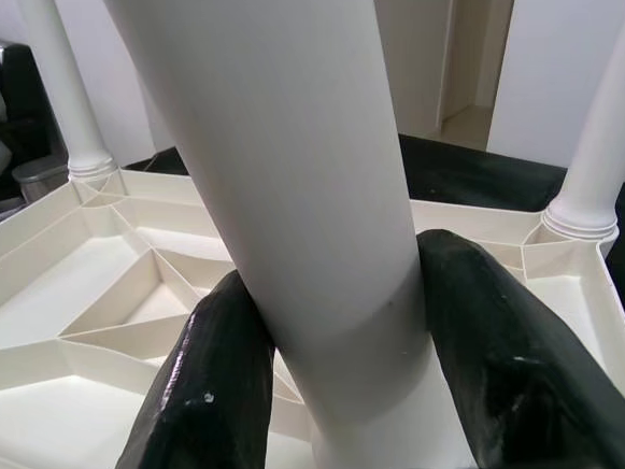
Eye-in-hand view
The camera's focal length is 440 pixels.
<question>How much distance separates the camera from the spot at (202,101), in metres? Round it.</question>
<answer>0.06</answer>
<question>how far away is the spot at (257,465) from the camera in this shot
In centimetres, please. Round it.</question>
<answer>7</answer>
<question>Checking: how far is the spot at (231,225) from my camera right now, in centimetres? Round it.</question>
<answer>7</answer>
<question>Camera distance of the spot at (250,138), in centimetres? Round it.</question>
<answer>6</answer>
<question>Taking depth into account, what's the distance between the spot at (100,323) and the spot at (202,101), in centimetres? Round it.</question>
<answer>25</answer>
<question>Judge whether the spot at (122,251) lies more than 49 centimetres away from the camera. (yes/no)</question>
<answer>no</answer>
